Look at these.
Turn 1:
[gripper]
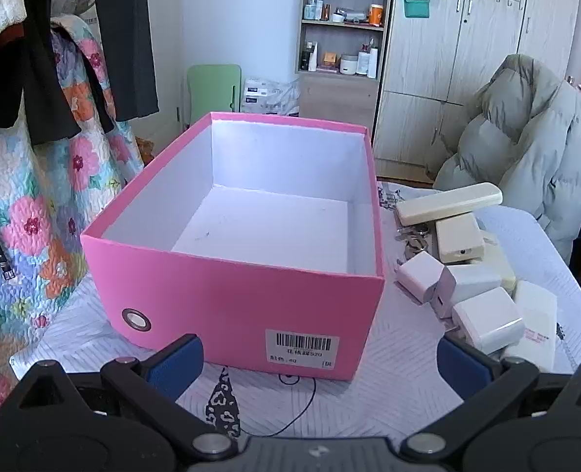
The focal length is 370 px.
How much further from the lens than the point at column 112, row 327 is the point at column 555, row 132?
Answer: Roughly 405 mm
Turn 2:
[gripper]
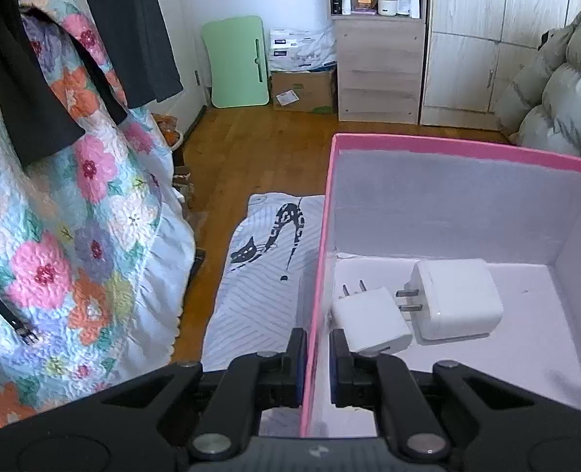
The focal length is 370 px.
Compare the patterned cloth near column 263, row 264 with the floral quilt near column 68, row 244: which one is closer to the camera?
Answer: The patterned cloth
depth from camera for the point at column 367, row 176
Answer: Roughly 225 mm
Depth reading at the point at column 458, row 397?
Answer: Roughly 70 mm
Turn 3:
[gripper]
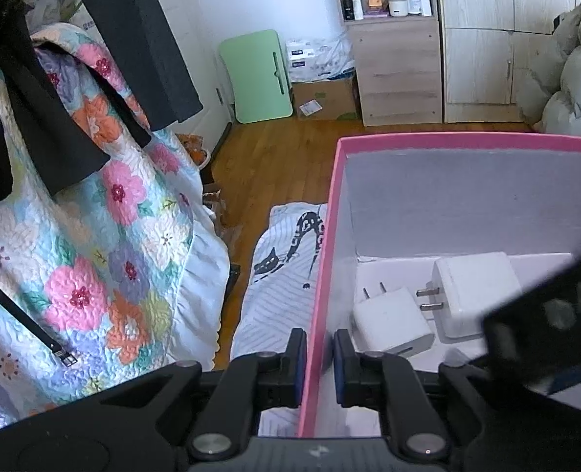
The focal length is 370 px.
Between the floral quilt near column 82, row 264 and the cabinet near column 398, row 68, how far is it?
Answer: Roughly 1681 mm
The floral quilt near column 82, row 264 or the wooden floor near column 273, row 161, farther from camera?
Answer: The wooden floor
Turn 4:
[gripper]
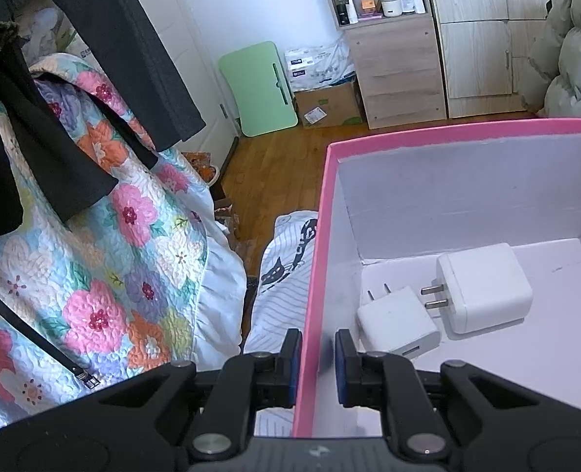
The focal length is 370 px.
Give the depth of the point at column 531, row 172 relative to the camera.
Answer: Roughly 197 mm
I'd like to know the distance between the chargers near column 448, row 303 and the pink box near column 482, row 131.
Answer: Roughly 111 mm
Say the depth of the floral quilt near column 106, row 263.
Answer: Roughly 769 mm
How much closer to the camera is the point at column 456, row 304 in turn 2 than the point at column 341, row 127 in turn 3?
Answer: 1792 mm
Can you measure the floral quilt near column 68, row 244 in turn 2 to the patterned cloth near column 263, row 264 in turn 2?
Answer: Roughly 619 mm
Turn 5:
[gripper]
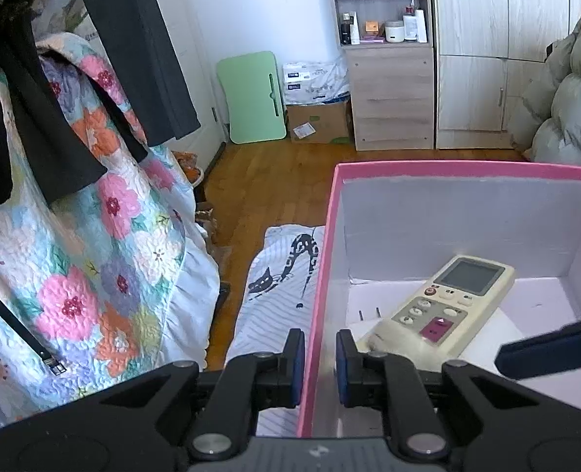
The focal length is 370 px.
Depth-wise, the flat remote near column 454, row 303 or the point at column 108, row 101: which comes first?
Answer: The flat remote near column 454, row 303
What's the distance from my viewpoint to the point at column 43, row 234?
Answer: Roughly 540 mm
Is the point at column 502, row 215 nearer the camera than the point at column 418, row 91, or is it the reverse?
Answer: The point at column 502, row 215
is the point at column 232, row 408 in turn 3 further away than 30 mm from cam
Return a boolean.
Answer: True
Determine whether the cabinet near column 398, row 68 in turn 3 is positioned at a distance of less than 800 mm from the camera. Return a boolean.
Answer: False
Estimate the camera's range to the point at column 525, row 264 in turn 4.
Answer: Roughly 229 mm
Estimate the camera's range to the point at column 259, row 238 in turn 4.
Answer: Roughly 1532 mm
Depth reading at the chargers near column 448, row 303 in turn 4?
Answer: Roughly 215 mm
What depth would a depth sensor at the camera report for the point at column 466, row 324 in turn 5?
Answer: Roughly 187 mm
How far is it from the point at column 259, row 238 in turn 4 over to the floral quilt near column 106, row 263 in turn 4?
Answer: Roughly 821 mm
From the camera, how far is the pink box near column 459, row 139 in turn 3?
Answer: Roughly 193 mm
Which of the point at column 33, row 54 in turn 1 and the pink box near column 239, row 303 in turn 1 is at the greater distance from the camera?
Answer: The point at column 33, row 54 in turn 1
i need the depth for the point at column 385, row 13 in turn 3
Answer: Roughly 1544 mm
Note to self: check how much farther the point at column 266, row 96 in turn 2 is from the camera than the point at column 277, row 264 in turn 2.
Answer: Roughly 1894 mm
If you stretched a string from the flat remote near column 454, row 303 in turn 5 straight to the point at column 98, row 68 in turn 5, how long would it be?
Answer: Roughly 862 mm
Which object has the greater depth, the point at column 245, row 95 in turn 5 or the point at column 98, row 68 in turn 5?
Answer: The point at column 245, row 95 in turn 5
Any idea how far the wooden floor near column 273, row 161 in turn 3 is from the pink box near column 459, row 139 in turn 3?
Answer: Roughly 1716 mm
